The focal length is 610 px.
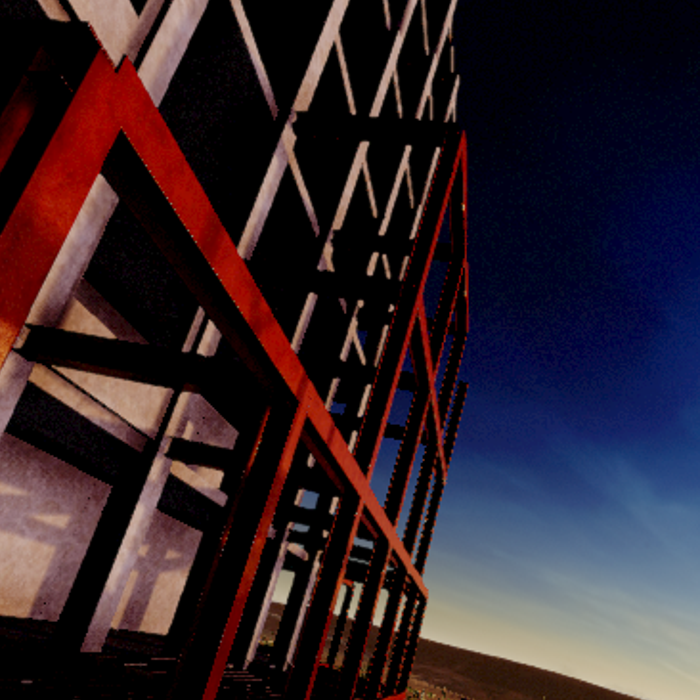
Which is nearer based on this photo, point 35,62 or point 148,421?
point 35,62

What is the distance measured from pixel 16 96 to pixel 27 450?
12.2 metres

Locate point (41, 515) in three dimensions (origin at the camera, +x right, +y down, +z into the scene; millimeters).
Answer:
(-7292, 3983, 14273)

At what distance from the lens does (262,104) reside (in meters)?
14.4

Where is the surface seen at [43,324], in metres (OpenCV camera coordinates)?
(-4.03, -0.27, 8.37)

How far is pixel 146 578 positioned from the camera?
18.7 metres

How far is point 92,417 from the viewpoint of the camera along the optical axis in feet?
32.5

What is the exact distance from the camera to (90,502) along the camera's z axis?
52.1 feet

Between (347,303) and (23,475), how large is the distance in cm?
1164

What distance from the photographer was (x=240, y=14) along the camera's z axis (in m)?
12.8

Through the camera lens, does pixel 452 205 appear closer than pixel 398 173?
Yes

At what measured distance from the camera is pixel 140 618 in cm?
1861

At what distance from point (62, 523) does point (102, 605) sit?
565 cm

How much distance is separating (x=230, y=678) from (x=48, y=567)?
6.27m

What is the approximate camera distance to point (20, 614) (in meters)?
13.9

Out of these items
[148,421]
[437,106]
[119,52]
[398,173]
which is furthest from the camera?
[437,106]

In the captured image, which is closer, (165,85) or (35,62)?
(35,62)

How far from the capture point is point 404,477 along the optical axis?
47.5ft

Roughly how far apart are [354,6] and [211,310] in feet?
61.3

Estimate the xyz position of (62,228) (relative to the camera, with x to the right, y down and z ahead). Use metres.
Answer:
(-1.45, -0.58, 3.28)

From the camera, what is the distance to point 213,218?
4641mm

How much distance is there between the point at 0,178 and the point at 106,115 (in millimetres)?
628

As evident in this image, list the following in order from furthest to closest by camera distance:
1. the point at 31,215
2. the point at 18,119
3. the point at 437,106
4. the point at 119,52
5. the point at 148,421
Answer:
the point at 437,106 > the point at 148,421 > the point at 119,52 > the point at 18,119 > the point at 31,215
